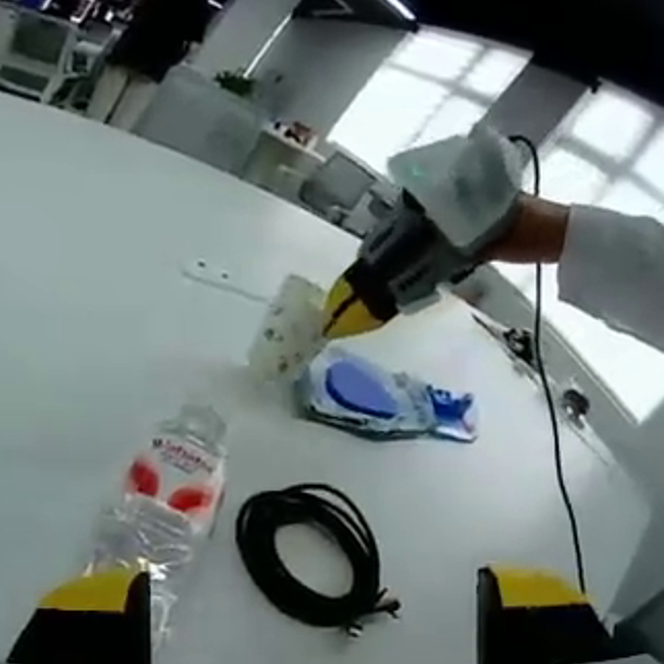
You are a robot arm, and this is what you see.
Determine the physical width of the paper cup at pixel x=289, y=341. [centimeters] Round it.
5
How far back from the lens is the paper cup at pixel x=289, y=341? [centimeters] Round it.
36
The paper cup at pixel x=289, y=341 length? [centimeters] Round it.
9
